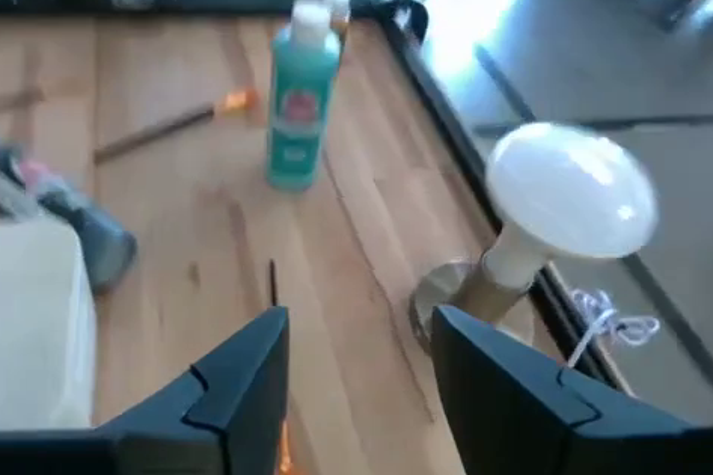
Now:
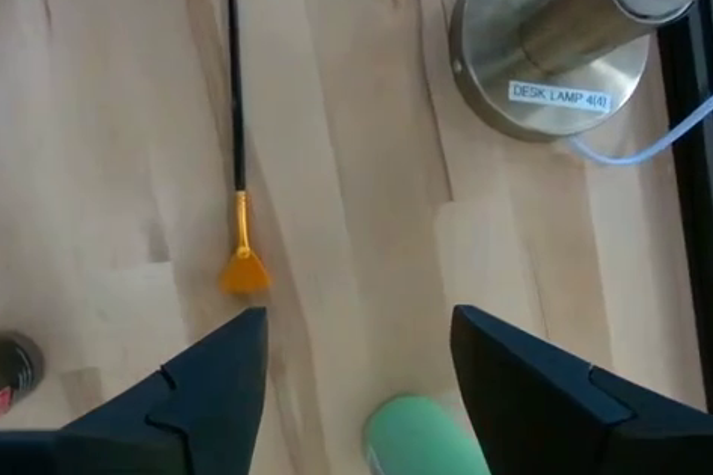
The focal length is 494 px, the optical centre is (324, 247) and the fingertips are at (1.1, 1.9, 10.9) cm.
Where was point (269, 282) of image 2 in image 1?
out of view
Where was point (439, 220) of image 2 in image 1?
[426, 437]
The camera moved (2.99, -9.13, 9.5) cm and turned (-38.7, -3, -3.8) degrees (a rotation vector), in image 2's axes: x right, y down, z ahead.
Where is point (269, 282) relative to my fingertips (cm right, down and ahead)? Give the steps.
In image 1: out of view, so can't triangulate
Depth ≈ 24.3 cm
Right of the camera = (x - centre x) × depth / focal length = (269 - 324) × 24.3 / 494 = -2.7 cm
Down from the camera = (y - centre y) × depth / focal length = (282 - 247) × 24.3 / 494 = 1.7 cm
Offset = (right, down, depth) - fingertips = (-2.7, 1.7, 24.3) - (1.1, 1.9, 10.9) = (-3.8, -0.2, 13.4) cm
If I closed now, would that point be between the fingertips? no
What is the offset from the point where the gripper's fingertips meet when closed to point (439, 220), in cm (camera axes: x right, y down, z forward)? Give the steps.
In image 1: (426, 437)
Lens distortion: small
Corrected for the turn = (426, 437) rotated by (38.7, 3, 3.8) degrees = (450, 97)
Shift in y = 97 - 220 = -123 px
Pixels from centre = 97 - 247 = -150 px
Depth = (focal length × move down - pixels from centre × move ahead) / shift = (494 × (-9.13) - (-150) × 9.5) / (-123) = (-4510.22 - (-1425)) / (-123) = -3085.22 / (-123) = 25.1 cm
Right of the camera = (x - centre x) × depth / focal length = (439 - 324) × 25.1 / 494 = 5.8 cm
Down from the camera = (y - centre y) × depth / focal length = (220 - 247) × 25.1 / 494 = -1.4 cm
Offset = (right, down, depth) - fingertips = (5.8, -1.4, 25.1) - (1.1, 1.9, 10.9) = (4.7, -3.3, 14.2) cm
If I closed now, would that point be between the fingertips? no
